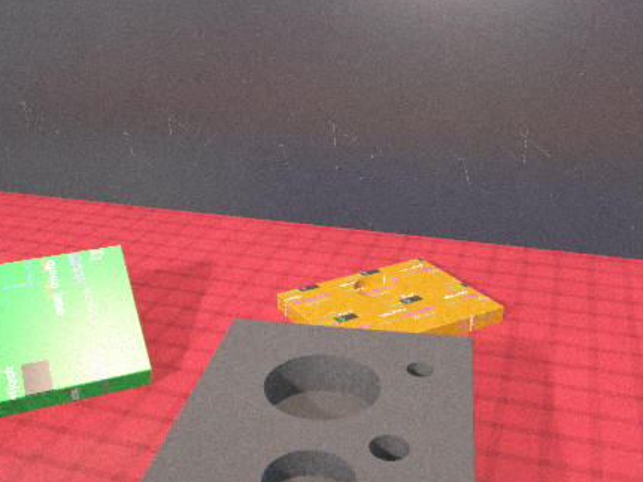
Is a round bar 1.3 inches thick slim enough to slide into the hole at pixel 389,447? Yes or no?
no
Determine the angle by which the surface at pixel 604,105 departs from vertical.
0 degrees
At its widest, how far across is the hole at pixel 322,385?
2.0 inches
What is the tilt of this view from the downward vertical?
67 degrees
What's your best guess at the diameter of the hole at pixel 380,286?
1.5 inches
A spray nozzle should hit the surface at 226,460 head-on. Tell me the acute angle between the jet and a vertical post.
0 degrees
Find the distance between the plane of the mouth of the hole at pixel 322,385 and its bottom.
0.8 inches
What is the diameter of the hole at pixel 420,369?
0.5 inches
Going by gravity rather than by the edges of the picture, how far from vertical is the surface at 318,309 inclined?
90 degrees
